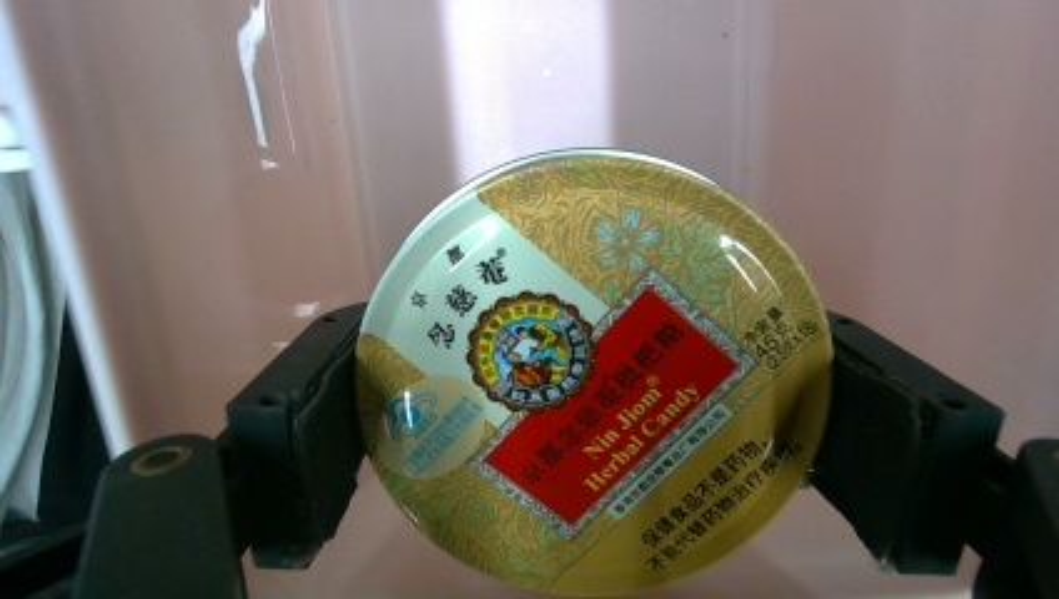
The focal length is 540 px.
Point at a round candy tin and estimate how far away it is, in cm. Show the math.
Pixel: (593, 345)
Opposite edges: (430, 537), (751, 216)
Apparent size = sqrt((751 - 430)^2 + (537 - 216)^2) = 454 px
Actual size ≈ 6.3 cm
Depth = focal length * actual size / apparent size = 540 * 6.3 / 454 = 7.5 cm
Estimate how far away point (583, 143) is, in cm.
19.4
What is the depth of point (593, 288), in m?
0.068
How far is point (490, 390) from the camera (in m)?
0.072
